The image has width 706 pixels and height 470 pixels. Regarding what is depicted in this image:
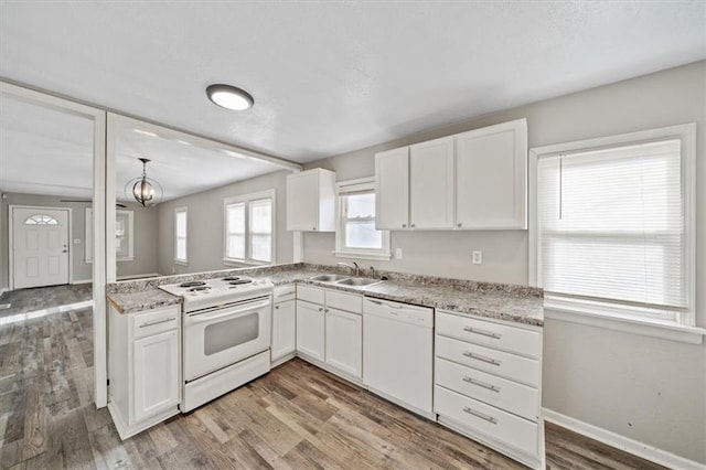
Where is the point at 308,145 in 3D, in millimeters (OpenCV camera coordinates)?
(-526, -1059, 3096)

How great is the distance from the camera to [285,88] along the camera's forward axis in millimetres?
1893

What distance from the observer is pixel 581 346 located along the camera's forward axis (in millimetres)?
1871

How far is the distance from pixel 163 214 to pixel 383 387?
8.48 meters

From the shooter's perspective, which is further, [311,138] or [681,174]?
[311,138]

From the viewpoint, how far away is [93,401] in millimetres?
2168

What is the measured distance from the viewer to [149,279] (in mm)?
2342

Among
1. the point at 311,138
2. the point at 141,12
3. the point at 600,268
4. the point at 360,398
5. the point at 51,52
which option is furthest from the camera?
the point at 311,138

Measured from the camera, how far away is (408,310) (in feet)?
6.77

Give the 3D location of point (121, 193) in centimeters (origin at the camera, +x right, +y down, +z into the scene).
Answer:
(-568, -102, 646)

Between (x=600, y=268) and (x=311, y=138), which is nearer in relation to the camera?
(x=600, y=268)

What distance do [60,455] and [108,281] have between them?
111cm

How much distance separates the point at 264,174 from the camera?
466 cm

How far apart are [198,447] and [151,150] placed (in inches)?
131

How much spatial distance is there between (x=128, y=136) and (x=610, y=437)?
4.92 meters

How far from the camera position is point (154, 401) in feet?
6.22

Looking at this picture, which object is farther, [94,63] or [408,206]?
[408,206]

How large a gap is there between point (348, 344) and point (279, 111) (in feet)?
7.15

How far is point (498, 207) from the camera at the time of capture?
200 cm

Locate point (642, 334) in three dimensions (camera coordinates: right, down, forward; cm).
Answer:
(185, 64, 168)

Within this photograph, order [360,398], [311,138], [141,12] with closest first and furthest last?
[141,12] < [360,398] < [311,138]

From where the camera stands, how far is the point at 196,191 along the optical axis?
6215 millimetres

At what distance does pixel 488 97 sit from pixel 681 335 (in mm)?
1947
